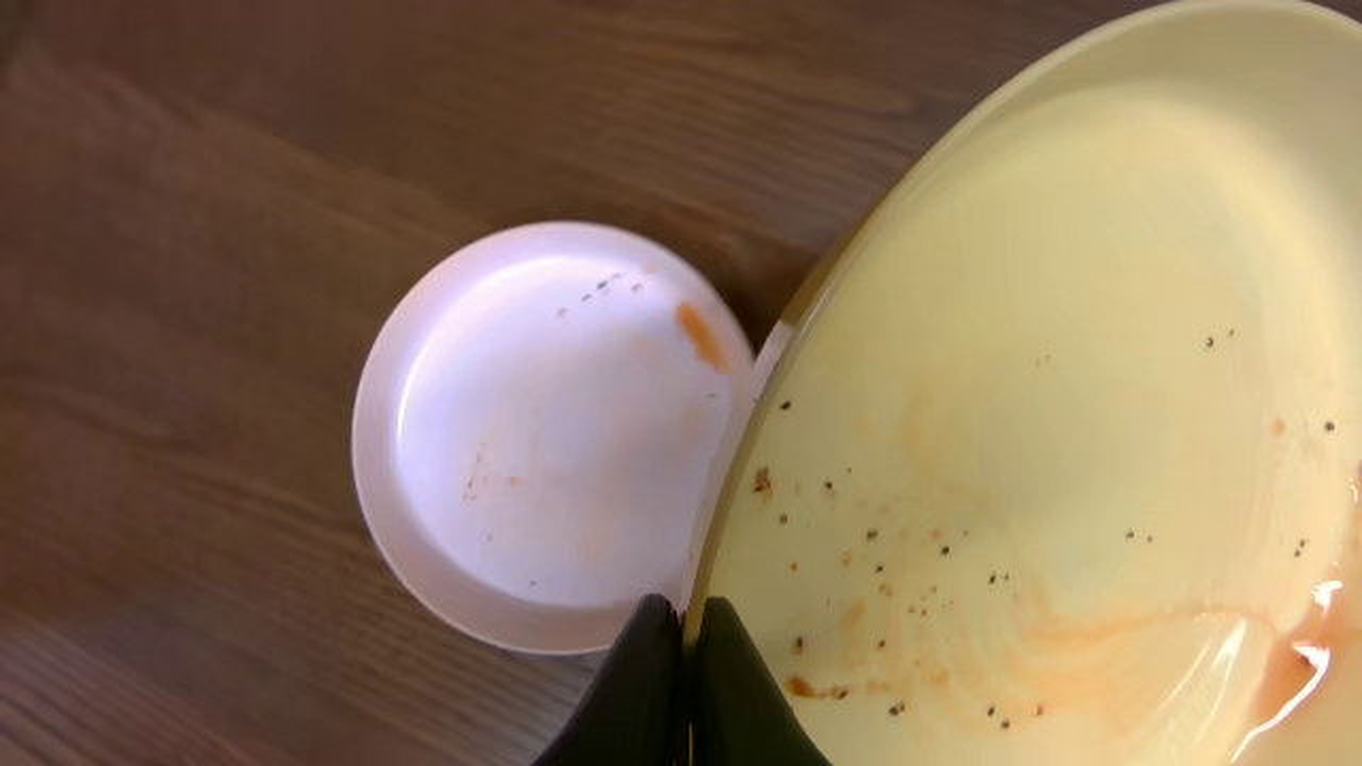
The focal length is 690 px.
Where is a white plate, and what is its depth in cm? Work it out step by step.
Location: (550, 396)
Edges: (475, 635), (608, 228)
Size in the image = √((608 - 475)² + (635 - 228)²) = 428 px
True size ≈ 18.6 cm
Distance = focal length · true size / size in the image = 690 · 18.6 / 428 = 30.0 cm
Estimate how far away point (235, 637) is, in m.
0.343
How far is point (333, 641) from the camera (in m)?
0.335
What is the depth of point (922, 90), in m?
0.306
